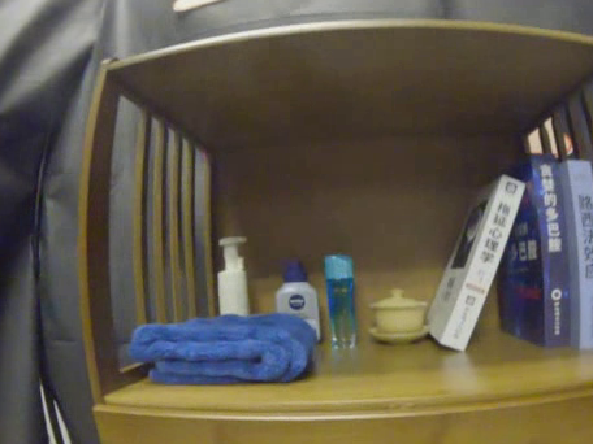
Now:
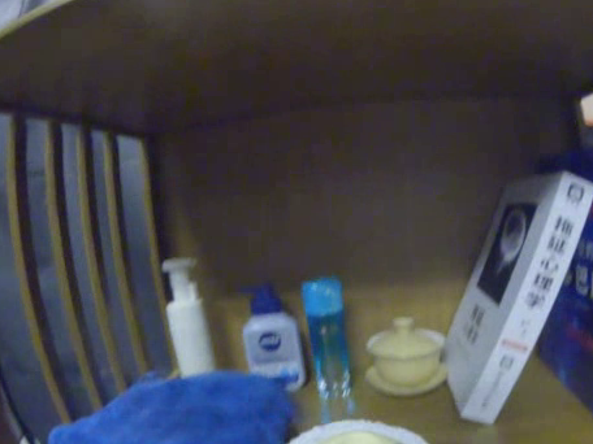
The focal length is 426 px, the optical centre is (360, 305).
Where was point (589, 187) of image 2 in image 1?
[520, 184]
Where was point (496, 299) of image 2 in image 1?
[462, 266]
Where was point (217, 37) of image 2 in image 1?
[289, 82]
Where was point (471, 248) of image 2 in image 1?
[449, 241]
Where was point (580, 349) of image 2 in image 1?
[525, 301]
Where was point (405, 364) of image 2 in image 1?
[396, 313]
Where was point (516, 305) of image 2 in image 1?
[474, 261]
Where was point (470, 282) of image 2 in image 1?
[447, 265]
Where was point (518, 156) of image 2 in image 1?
[482, 177]
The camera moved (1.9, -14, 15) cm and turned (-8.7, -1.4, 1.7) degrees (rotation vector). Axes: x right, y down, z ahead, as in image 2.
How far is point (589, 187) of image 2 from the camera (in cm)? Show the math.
Same point in image 1: (520, 184)
Lens distortion: too large to triangulate
Estimated depth ≈ 30.4 cm
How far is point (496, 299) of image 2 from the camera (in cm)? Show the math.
Same point in image 1: (462, 266)
Lens distortion: too large to triangulate
Estimated depth ≈ 38.3 cm
